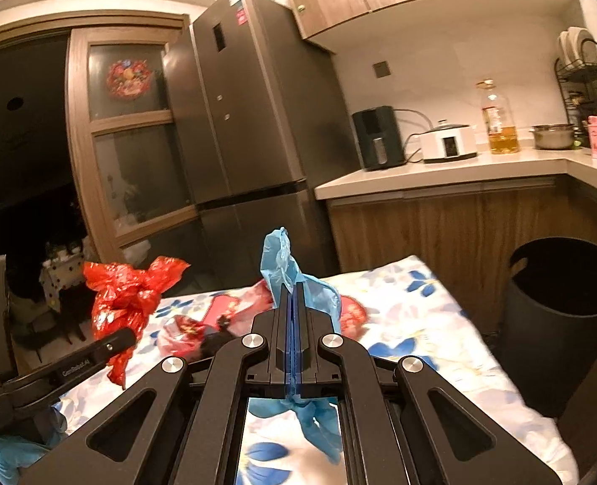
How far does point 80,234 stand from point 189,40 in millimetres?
2119

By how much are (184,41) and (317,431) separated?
1.51 meters

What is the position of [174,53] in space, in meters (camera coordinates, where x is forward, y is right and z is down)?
(0.988, -0.678, -1.028)

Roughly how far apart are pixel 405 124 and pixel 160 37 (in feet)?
5.31

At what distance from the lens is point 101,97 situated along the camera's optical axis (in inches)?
34.52

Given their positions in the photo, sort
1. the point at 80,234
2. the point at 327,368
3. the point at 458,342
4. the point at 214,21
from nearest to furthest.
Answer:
the point at 327,368 → the point at 458,342 → the point at 214,21 → the point at 80,234

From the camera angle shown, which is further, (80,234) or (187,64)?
(80,234)

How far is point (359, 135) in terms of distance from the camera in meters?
1.13

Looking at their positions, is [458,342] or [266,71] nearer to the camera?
[458,342]

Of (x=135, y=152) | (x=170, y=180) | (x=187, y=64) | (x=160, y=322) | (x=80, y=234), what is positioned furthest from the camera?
(x=80, y=234)

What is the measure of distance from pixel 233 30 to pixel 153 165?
85.0 cm

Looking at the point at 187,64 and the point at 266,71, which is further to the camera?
the point at 187,64

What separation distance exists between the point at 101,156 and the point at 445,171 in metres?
1.50

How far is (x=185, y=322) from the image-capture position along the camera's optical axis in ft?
1.18

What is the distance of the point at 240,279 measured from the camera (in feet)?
4.36

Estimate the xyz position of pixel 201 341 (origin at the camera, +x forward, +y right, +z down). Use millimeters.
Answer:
(322, -134, 141)

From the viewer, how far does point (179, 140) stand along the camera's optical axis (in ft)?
4.00

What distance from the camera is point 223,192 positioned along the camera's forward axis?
3.759 feet

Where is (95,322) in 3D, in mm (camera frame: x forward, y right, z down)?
(168, -180, 75)

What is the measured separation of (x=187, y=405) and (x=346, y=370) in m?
0.05

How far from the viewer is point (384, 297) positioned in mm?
462

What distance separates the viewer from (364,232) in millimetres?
977

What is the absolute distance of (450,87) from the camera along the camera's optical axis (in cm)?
95.9
